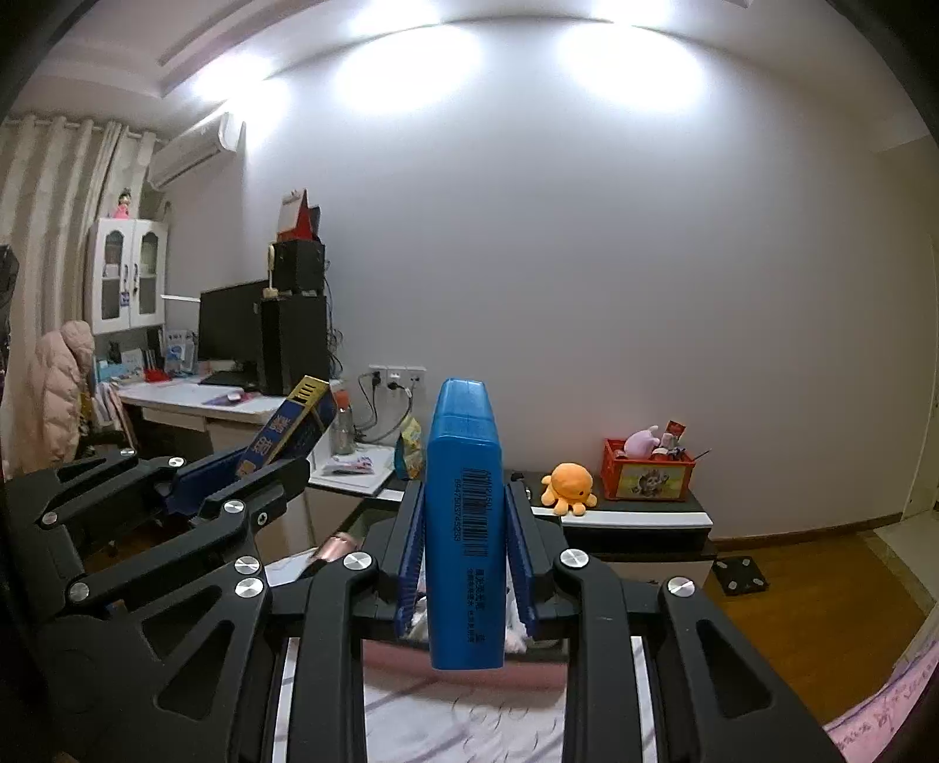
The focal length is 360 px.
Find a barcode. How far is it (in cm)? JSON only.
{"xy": [466, 517], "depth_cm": 10.4}
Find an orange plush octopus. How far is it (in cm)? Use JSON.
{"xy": [567, 483], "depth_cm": 110.2}
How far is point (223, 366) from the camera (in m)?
1.577
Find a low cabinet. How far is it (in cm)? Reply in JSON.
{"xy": [634, 519], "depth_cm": 102.7}
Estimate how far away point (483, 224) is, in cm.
123.6
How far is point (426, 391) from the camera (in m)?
1.430
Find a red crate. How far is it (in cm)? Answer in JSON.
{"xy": [648, 476], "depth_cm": 111.8}
